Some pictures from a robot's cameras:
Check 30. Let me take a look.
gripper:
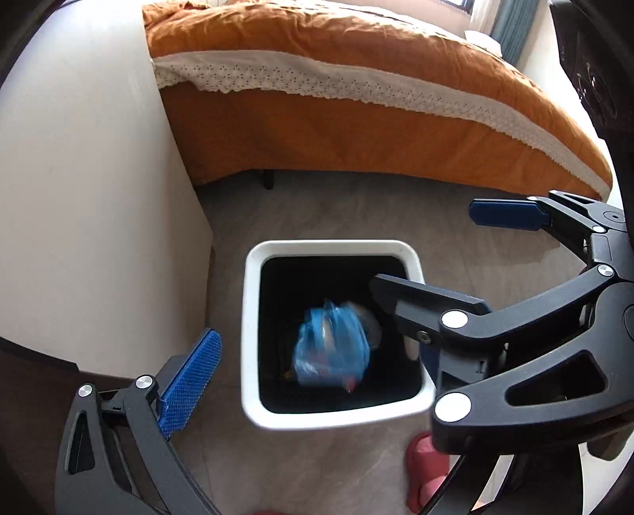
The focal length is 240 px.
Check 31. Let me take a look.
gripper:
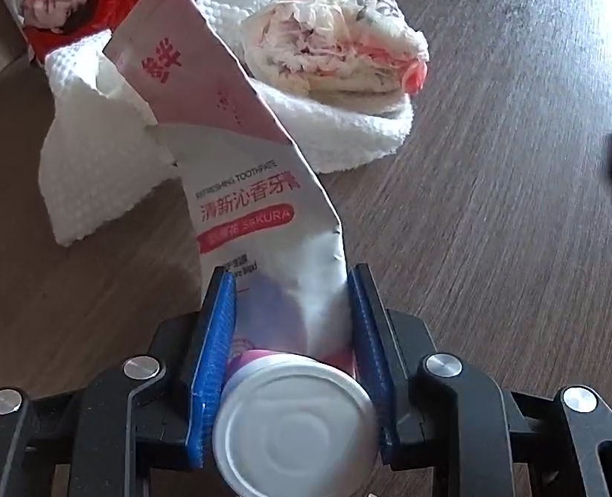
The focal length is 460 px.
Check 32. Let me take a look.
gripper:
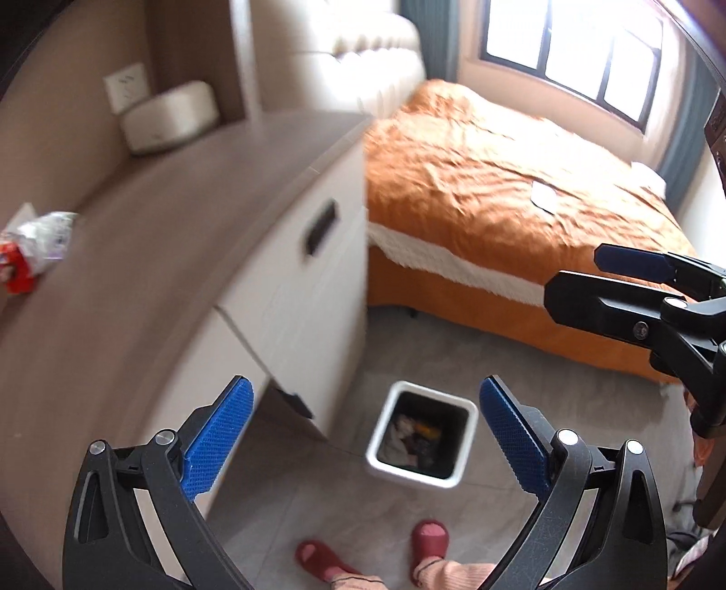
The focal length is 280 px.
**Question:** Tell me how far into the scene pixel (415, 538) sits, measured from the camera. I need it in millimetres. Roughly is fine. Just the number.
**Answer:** 585

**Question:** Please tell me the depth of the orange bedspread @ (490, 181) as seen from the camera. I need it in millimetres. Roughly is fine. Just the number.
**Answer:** 731

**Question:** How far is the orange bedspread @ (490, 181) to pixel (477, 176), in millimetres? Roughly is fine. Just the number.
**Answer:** 44

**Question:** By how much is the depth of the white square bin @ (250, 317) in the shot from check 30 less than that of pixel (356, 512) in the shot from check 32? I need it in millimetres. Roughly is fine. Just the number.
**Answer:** 418

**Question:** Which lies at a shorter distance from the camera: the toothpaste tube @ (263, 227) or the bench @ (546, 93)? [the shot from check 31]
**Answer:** toothpaste tube

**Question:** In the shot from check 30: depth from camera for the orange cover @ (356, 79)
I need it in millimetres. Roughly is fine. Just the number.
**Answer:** 344

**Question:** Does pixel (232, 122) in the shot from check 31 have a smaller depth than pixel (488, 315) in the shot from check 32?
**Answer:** Yes.

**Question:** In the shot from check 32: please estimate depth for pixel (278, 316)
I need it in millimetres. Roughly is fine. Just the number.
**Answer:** 273

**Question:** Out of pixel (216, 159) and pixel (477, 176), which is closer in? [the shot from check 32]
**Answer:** pixel (216, 159)

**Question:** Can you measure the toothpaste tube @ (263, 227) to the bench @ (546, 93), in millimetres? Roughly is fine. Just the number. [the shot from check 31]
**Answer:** 130

